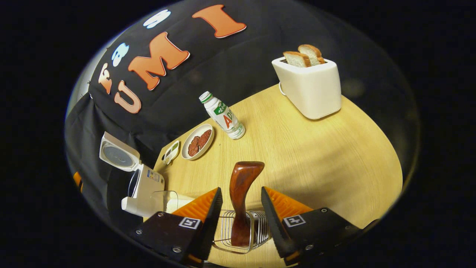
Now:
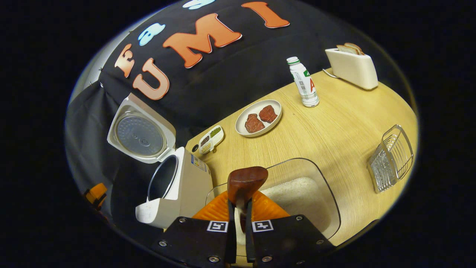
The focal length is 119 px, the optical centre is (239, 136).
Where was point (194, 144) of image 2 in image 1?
[163, 154]
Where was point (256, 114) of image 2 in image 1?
[199, 137]
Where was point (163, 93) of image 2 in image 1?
[138, 109]
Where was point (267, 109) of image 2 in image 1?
[205, 134]
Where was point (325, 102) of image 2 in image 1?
[249, 135]
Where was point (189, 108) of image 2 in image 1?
[159, 121]
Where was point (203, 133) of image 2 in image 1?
[169, 145]
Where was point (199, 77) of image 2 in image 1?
[161, 97]
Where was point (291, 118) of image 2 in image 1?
[216, 149]
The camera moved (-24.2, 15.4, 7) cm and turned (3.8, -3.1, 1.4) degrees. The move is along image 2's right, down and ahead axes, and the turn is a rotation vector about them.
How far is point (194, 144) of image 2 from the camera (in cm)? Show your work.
Same point in image 1: (163, 154)
Lens distortion: too large to triangulate
Depth by eye ≈ 71.0 cm
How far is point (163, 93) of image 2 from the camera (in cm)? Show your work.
Same point in image 1: (138, 109)
Lens distortion: too large to triangulate
Depth by eye ≈ 65.5 cm
